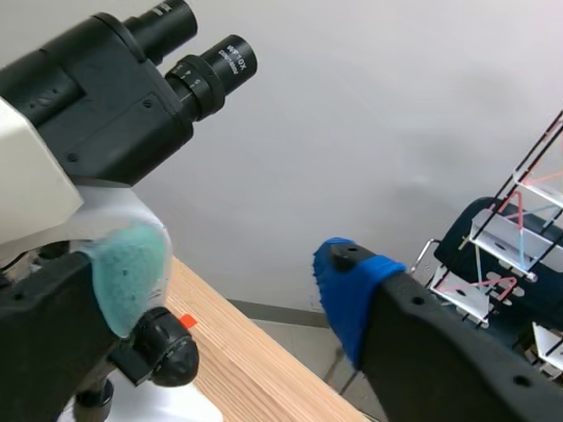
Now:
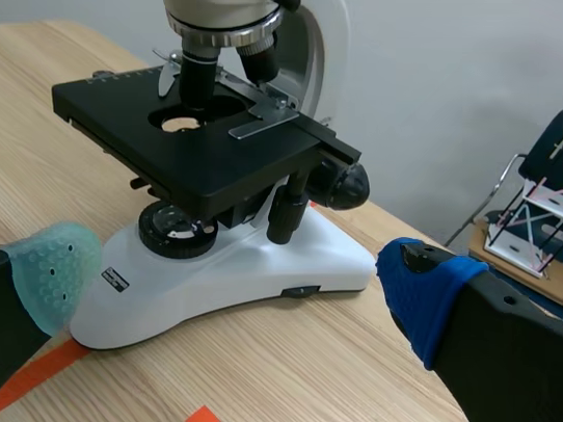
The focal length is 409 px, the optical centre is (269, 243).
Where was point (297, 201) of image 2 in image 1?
[100, 400]
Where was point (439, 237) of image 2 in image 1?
hidden
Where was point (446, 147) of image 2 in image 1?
[369, 223]
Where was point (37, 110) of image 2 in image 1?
out of view
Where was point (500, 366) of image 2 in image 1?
on the gripper
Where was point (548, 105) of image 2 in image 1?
[463, 193]
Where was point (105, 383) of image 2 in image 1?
out of view
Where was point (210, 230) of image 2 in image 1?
hidden
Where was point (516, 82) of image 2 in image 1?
[433, 170]
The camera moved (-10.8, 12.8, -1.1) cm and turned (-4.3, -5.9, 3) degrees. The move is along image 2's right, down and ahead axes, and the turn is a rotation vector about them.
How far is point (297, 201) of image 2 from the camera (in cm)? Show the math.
Match in image 1: (100, 400)
Lens distortion: small
With the camera's turn undone = (100, 400) rotated by (4.3, 5.9, -3) degrees = (158, 368)
Disparity in y = 368 − 201 = 167 px
Pixels from centre = 368 − 243 = 125 px
Depth = (focal length × move down − pixels from centre × move ahead) / disparity = (409 × 12.8 − 125 × (-1.1)) / 167 = (5235.2 − (-137.5)) / 167 = 5372.7 / 167 = 32.2 cm
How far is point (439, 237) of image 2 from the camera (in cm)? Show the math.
Match in image 1: hidden, so can't triangulate
Depth by eye ≈ 156.9 cm
